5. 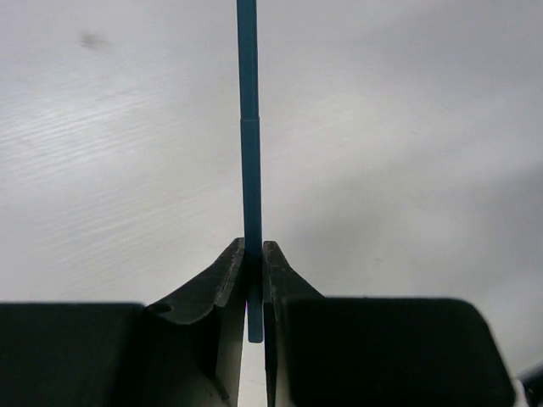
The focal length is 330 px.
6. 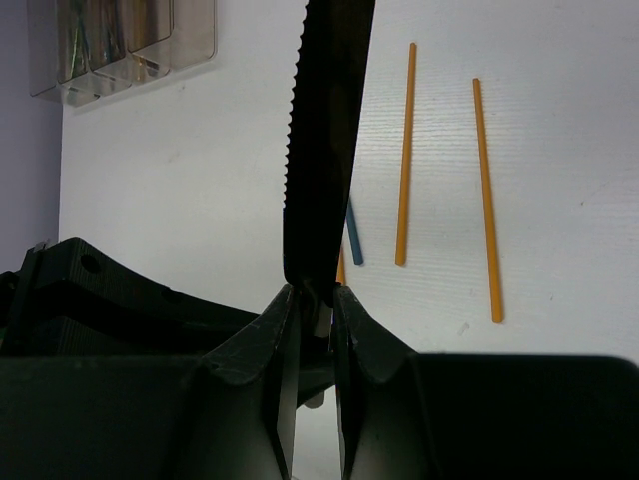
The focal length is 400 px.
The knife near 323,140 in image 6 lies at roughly 112 millimetres from the camera.
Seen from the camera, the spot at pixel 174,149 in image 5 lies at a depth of 259 millimetres.
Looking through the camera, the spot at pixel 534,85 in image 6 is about 283 millimetres away.
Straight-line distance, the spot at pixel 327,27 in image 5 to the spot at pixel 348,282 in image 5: 219 millimetres.
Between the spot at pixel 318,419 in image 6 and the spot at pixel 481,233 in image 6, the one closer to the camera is the spot at pixel 481,233 in image 6.
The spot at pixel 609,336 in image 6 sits 261 millimetres from the camera.
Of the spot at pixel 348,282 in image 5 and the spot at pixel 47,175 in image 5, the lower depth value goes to the spot at pixel 47,175 in image 5.
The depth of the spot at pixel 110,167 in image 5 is 253 millimetres.
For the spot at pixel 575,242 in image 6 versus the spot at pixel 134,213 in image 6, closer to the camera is the spot at pixel 575,242 in image 6.
